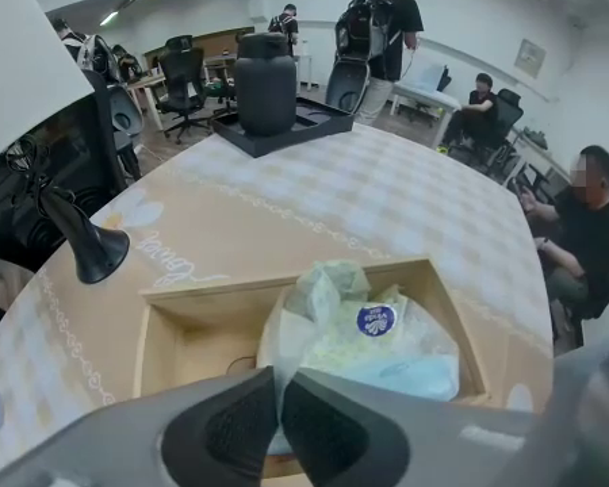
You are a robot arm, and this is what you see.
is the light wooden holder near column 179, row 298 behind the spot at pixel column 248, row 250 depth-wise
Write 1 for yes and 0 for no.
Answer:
0
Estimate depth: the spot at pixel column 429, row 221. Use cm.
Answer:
~32 cm
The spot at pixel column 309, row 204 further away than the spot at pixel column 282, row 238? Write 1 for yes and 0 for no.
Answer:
1
